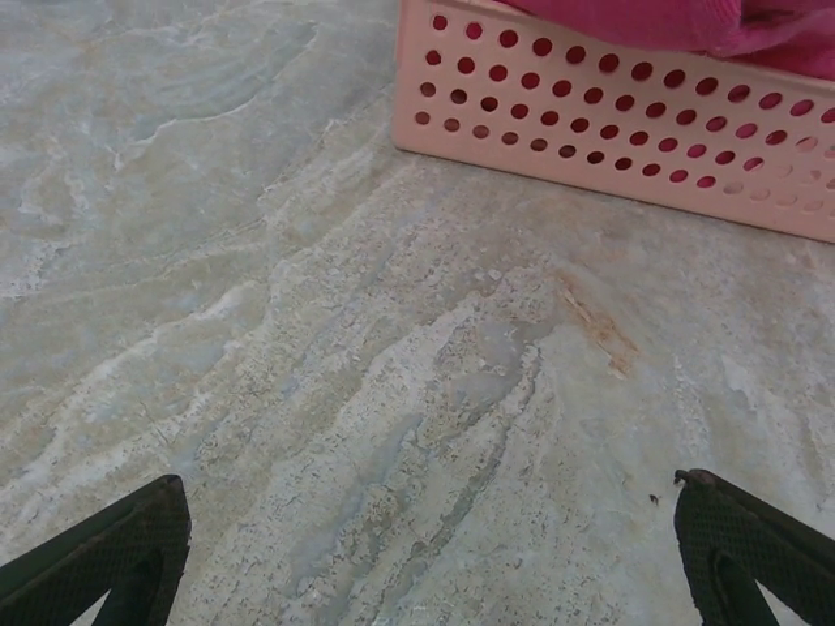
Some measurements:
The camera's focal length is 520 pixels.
Prompt: Tell me if the tool tip is pointed at the basket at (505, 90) with no more than 5 centimeters of miss.
Response: Nope.

Prompt: How far left/right must the TCP travel to sit in line with the ribbed cloth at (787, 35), in cm?
Response: 14.4 centimeters right.

Prompt: Given the gripper's current pointing direction, how far ahead of the fingertips is the basket, in cm?
Response: 19.4 centimeters.

Prompt: I need the approach-axis distance from the fingertips to the ribbed cloth. Use cm.
Response: 16.2 centimeters.

Prompt: How far up or down in the gripper frame must the TCP shift to be aligned with the ribbed cloth, in cm?
Response: 8.5 centimeters up.

